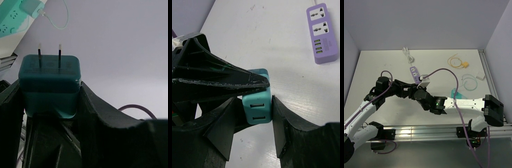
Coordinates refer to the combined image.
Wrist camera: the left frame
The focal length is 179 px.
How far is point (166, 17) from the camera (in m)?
0.74
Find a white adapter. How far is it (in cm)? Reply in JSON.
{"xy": [33, 5], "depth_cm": 41.4}
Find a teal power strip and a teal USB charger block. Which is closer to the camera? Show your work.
Teal power strip: pixel (7, 17), depth ≈ 41.2 cm
Teal USB charger block: pixel (49, 76), depth ≈ 11.1 cm
Compare the depths: 11.1 < 41.2
Closer to the camera: teal USB charger block
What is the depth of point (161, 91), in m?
0.78
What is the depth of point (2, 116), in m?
0.08
